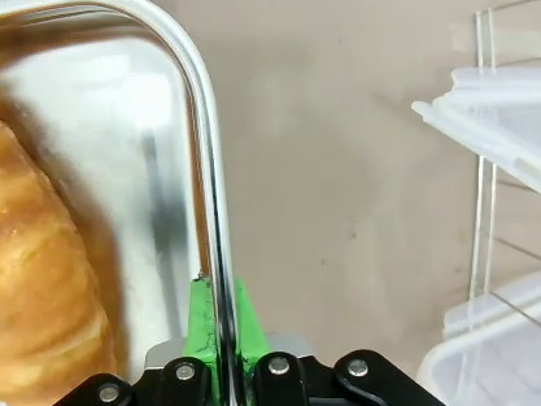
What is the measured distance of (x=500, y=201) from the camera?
30.2 cm

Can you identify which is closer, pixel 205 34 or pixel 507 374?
pixel 205 34

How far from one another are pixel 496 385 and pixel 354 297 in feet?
0.47

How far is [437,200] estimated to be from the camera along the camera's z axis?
299mm

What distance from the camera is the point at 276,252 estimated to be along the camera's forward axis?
29.9 cm

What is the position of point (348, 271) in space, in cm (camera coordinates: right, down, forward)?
(5.1, 4.5, 30.3)

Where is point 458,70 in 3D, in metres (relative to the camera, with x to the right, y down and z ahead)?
(0.125, -0.087, 0.288)

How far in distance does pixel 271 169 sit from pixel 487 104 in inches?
6.00

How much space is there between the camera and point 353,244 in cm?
30.1

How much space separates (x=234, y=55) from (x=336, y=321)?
0.606 feet

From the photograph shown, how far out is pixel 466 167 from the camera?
297mm

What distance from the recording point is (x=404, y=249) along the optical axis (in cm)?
30.3

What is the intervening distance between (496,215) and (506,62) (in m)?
0.11

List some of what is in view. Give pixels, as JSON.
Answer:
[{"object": "tins", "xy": [153, 109]}]

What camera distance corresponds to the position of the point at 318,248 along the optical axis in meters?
0.30

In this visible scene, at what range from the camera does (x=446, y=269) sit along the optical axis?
0.31m

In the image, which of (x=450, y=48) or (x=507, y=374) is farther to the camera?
(x=507, y=374)
